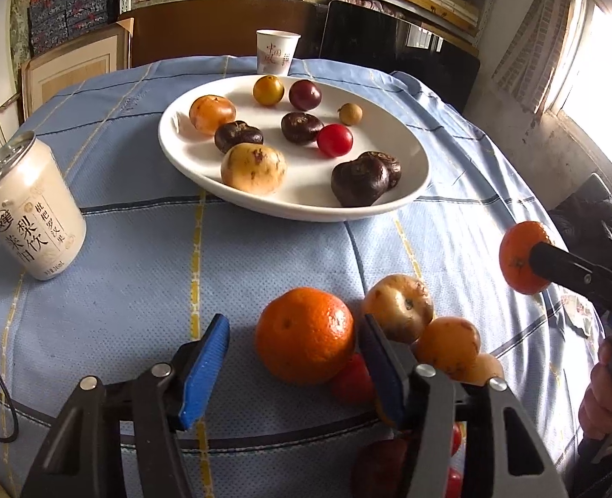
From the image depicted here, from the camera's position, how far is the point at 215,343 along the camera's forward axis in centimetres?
9.5

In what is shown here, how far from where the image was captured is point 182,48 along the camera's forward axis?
79.9 centimetres

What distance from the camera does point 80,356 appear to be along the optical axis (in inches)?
3.96

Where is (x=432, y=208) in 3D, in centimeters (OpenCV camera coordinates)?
(12.7, -4.1, 24.0)

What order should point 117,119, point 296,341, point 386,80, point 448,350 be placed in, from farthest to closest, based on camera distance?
point 386,80, point 117,119, point 448,350, point 296,341

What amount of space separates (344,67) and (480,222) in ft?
1.43

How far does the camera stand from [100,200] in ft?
0.54

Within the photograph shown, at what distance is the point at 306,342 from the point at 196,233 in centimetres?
11.1

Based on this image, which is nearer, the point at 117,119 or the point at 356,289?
the point at 356,289

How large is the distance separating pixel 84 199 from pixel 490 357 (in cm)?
33.3

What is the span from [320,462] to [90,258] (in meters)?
0.19

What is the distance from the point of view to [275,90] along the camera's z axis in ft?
0.86

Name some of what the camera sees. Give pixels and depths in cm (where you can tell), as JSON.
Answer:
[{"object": "plate", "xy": [408, 195], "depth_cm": 17.5}, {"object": "white drink can", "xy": [30, 219]}, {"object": "paper cup", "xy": [277, 58], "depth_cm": 34.0}]

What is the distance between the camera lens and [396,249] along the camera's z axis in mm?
196

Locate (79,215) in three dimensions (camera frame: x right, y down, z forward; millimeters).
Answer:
(-161, -25, 134)

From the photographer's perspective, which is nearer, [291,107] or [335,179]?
[335,179]

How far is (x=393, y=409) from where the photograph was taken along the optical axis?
0.07 meters

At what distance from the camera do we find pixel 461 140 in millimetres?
381
